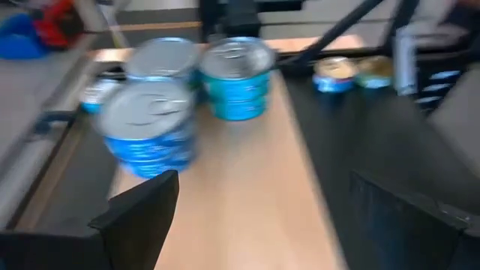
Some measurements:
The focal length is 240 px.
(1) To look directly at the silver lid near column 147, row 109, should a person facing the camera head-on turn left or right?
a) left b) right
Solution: b) right
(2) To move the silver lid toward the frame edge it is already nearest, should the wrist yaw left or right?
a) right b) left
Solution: a) right
